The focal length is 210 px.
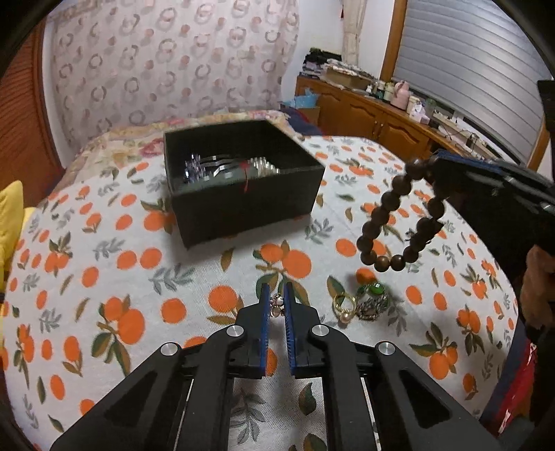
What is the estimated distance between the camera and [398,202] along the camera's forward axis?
0.128m

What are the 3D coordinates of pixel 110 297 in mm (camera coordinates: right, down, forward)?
(-132, 48, 126)

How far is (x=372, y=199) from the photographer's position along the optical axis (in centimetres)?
25.3

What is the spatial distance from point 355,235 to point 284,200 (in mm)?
82

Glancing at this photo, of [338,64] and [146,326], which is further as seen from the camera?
[338,64]

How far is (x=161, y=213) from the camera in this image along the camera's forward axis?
190 millimetres

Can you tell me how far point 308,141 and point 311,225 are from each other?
209 millimetres

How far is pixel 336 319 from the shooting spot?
14.5cm

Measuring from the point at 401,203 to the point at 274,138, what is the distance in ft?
0.634

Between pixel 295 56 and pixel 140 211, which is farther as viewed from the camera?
pixel 295 56

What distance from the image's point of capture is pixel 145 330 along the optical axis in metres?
0.117

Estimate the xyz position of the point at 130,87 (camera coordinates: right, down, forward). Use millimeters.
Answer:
(-1248, -1262, 1144)

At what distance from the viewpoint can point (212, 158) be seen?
0.243 m

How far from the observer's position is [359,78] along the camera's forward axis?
128.4 centimetres

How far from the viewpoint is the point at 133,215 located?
184 millimetres

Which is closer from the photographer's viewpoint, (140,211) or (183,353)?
(183,353)

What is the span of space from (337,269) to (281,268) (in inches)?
1.90
